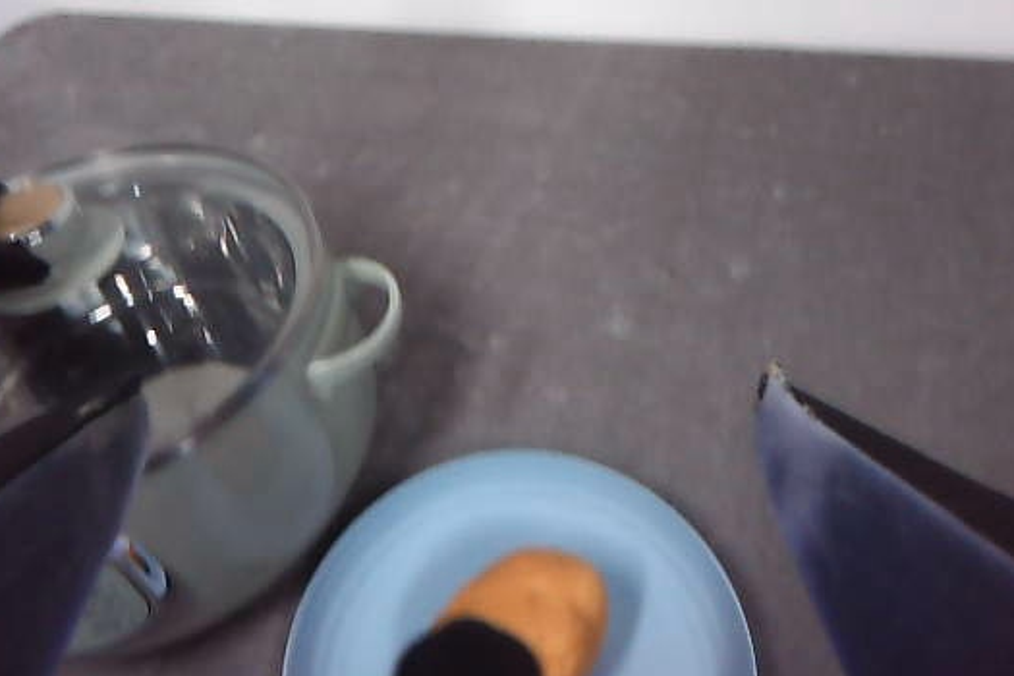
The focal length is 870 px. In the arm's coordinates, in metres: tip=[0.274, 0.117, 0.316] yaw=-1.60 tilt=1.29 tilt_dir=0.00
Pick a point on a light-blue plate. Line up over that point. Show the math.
Light-blue plate: at (676, 638)
Going straight down, the gripper lands: below the picture
Offset right in the picture ≈ 0.072 m
Offset up in the picture ≈ 0.109 m
Picture right, in the arm's axes = (cos(yaw), sin(yaw)) = (cos(-1.60), sin(-1.60)) = (-0.029, -1.000)
Picture up, in the arm's axes = (-sin(yaw), cos(yaw)) = (1.000, -0.029)
Move = offset right × picture right + offset up × picture up = 0.072 × (-0.029, -1.000) + 0.109 × (1.000, -0.029) = (0.107, -0.075) m
Goal = tip + move = (0.274, 0.117) + (0.107, -0.075) = (0.381, 0.042) m
Length of the move = √(0.107² + (-0.075)²) = 0.131 m
Lined up to begin with (within 0.02 m)? 0.131 ≥ 0.02, so no
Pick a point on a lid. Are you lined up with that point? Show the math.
Lid: at (182, 252)
Going straight down, the gripper lands: below the picture
Offset right in the picture ≈ -0.176 m
Offset up in the picture ≈ 0.299 m
Picture right, in the arm's axes = (cos(yaw), sin(yaw)) = (cos(-1.60), sin(-1.60)) = (-0.029, -1.000)
Picture up, in the arm's axes = (-sin(yaw), cos(yaw)) = (1.000, -0.029)
Move = offset right × picture right + offset up × picture up = -0.176 × (-0.029, -1.000) + 0.299 × (1.000, -0.029) = (0.304, 0.167) m
Goal = tip + move = (0.274, 0.117) + (0.304, 0.167) = (0.578, 0.284) m
Length of the move = √(0.304² + 0.167²) = 0.347 m
Lined up (within 0.02 m)? 0.347 ≥ 0.02, so no
